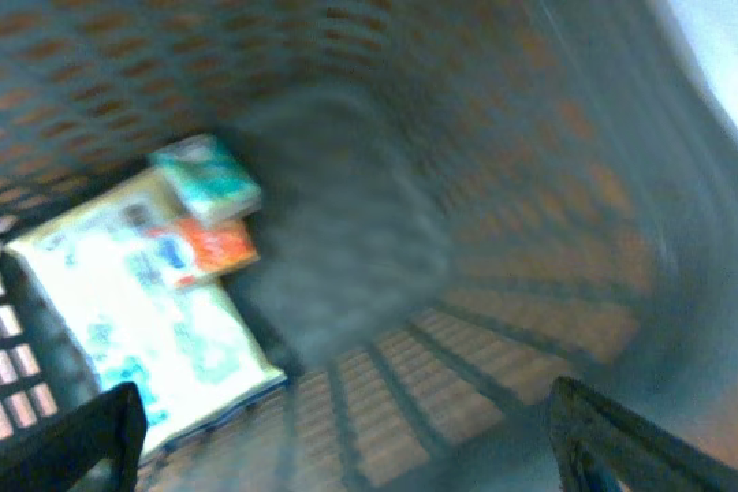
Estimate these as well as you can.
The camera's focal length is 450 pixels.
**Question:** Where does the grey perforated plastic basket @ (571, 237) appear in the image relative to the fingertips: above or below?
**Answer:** above

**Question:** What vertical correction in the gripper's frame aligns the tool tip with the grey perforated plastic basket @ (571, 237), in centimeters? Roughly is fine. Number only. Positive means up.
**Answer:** -3

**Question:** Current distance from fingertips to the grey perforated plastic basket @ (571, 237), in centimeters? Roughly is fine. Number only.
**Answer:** 19

